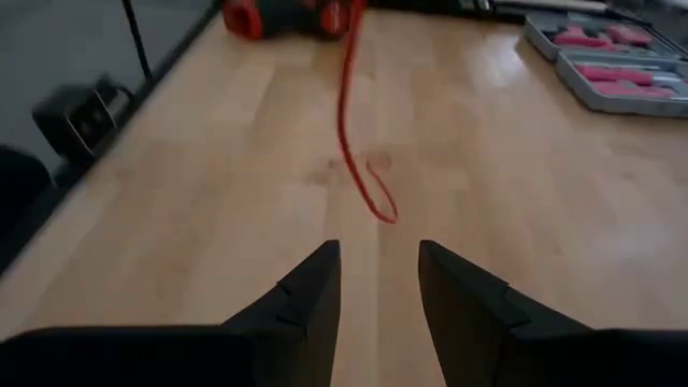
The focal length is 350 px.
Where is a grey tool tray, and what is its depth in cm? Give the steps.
Location: (545, 23)
Endpoints: (525, 36), (661, 36)
Apparent size = 661 - 525 = 136 px
Physical size ~ 23.0 cm
Depth = focal length * physical size / apparent size = 350 * 23.0 / 136 = 59.2 cm
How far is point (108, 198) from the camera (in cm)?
27.6
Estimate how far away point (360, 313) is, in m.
0.229
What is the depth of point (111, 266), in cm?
23.6
